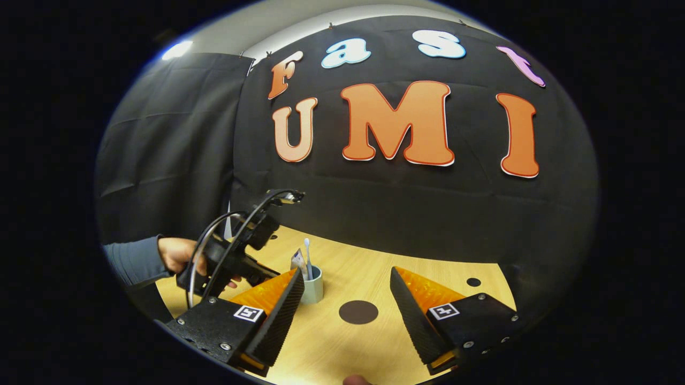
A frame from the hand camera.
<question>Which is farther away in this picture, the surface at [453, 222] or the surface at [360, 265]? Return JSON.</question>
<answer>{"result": "surface at [360, 265]"}</answer>
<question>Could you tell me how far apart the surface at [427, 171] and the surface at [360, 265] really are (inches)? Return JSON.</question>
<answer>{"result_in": 15.4}</answer>
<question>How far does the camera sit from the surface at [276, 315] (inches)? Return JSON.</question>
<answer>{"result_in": 2.9}</answer>
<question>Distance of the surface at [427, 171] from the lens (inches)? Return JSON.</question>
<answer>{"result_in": 17.8}</answer>
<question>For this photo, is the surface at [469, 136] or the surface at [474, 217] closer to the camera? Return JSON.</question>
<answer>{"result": "surface at [469, 136]"}</answer>
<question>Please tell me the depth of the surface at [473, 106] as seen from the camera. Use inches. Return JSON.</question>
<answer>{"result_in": 12.1}</answer>
